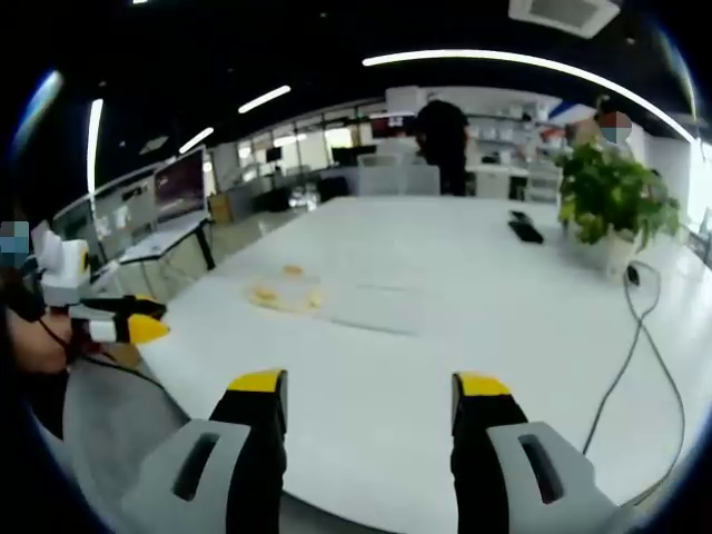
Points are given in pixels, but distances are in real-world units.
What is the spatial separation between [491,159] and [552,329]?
5310mm

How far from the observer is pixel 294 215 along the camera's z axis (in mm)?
4181

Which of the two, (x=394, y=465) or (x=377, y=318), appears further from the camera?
(x=377, y=318)

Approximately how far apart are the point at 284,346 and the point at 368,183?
3.674ft

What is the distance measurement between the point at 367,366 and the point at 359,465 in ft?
0.438

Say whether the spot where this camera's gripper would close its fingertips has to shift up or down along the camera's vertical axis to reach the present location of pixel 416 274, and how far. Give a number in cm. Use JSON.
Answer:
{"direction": "up", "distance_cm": 4.6}

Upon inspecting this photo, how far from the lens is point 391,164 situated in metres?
2.278

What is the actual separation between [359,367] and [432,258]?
324 millimetres

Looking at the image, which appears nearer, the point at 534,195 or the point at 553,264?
the point at 553,264

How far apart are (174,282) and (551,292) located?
1.315 m

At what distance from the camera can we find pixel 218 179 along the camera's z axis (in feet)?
15.540

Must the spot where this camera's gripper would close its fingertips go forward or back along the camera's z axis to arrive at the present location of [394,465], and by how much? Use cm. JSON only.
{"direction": "forward", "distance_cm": 4.1}

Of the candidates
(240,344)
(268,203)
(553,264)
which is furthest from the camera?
(268,203)

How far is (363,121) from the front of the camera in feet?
16.584

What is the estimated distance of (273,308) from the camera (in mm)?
420

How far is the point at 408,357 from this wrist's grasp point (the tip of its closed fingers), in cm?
18.2

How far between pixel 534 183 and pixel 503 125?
9.579 ft

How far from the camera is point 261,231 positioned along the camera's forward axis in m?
3.532

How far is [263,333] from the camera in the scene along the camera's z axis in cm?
36.1

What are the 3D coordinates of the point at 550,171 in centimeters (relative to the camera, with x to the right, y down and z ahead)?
(236.3, -126.1, 215.7)

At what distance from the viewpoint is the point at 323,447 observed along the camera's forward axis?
7.53 inches

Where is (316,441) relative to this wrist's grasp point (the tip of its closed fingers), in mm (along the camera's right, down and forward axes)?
(-64, 126, 71)

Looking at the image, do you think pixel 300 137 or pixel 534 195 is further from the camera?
pixel 300 137

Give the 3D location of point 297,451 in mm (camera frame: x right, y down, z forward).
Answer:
(-72, 191, 187)

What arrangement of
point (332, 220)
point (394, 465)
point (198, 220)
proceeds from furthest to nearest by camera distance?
point (332, 220)
point (198, 220)
point (394, 465)

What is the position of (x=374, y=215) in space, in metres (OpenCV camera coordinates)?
(0.031, -0.209, 0.889)

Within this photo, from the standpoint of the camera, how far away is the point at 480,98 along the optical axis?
155.02 inches
